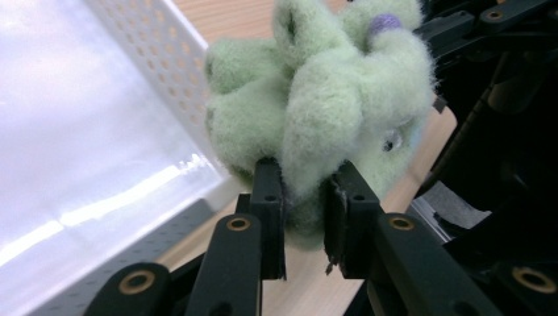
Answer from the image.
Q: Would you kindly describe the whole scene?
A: A black gripper is holding a fuzzy, pale green plush toy with a small purple part. To the left is a shiny white container with holes in its sides, resting on a light wood-look surface. The right side of the view is mostly dark, with black mechanical parts visible.
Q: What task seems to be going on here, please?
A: Picking up or moving a soft toy
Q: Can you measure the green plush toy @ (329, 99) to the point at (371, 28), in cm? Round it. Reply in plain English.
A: The distance from the green plush toy @ (329, 99) to the point at (371, 28) is 5 cm.
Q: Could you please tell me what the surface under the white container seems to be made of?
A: It seems to be made of light-coloured wood or a wood-look material.
